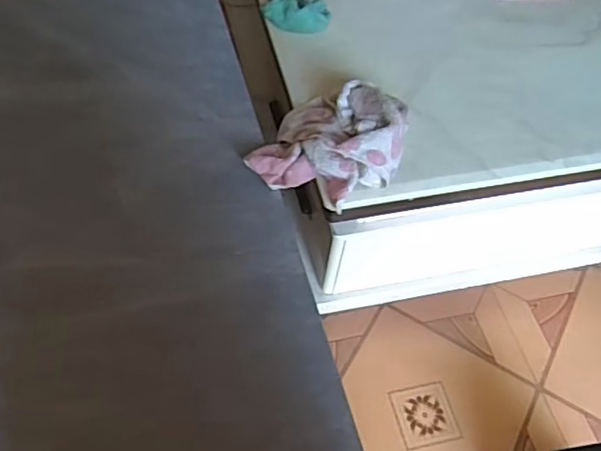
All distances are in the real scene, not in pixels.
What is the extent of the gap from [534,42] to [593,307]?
0.635m

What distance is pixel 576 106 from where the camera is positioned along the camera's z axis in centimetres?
106.4

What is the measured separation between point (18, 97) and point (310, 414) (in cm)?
69.7

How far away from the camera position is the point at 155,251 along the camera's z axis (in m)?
0.846

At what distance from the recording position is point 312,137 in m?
0.888

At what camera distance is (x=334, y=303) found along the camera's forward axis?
1181 mm

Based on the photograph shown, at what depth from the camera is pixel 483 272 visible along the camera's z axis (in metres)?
1.341

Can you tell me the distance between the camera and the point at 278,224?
2.812 feet

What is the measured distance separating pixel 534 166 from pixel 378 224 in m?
0.264

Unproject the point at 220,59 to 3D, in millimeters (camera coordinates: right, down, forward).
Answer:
(-147, -300, 1052)

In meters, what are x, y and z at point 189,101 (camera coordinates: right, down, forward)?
(-0.192, -0.212, 0.997)

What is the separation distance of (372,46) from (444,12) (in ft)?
0.610

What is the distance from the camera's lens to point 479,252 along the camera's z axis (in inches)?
52.20

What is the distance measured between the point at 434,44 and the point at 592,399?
0.849 meters

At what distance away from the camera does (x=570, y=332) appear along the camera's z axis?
136.4 cm

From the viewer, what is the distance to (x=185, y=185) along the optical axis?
898 millimetres

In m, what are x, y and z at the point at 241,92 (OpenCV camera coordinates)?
(-0.105, -0.230, 1.015)

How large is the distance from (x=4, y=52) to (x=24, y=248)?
0.409m
